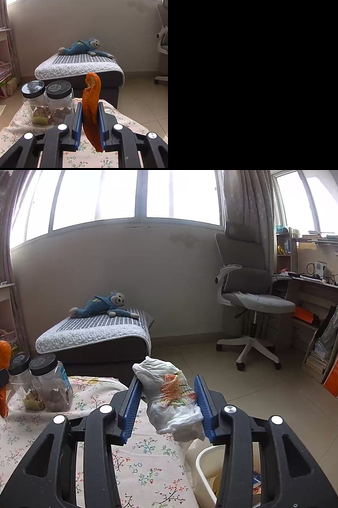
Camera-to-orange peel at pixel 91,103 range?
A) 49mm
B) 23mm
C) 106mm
C
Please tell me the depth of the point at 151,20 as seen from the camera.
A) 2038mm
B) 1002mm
B
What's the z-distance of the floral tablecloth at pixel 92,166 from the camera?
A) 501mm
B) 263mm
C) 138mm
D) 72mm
B
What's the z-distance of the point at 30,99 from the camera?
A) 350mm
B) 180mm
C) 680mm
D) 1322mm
A
